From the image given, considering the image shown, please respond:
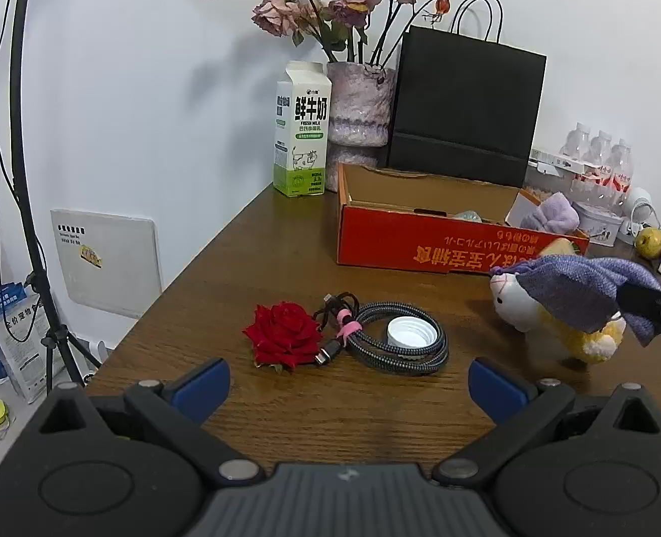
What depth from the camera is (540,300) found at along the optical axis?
0.787ft

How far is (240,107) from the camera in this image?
738 millimetres

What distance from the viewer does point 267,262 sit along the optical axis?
42.0 cm

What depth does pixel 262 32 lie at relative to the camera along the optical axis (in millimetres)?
658

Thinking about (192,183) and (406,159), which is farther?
(192,183)

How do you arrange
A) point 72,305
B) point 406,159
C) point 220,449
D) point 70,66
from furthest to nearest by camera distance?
point 72,305, point 70,66, point 406,159, point 220,449

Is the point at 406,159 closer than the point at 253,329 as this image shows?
No

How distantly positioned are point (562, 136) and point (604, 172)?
0.122 meters

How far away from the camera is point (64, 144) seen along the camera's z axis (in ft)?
2.701

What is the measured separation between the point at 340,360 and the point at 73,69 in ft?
3.360

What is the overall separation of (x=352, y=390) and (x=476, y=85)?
0.551 meters

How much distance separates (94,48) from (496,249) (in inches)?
39.78

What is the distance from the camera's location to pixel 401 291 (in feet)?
1.274

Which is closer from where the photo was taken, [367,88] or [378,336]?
[378,336]

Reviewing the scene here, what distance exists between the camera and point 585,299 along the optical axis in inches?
8.06

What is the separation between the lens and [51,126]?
80.2 centimetres

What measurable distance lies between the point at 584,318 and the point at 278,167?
1.801 feet

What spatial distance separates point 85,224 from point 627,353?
4.022 ft

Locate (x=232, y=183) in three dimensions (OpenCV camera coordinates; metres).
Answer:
(-0.224, -0.193, 0.821)

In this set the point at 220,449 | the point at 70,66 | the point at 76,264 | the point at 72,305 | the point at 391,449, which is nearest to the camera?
the point at 220,449

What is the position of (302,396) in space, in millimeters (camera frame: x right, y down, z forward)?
(-20, 89, 249)

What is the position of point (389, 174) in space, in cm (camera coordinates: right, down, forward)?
(9.5, -15.4, 59.4)

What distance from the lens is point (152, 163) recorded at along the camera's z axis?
82.1cm
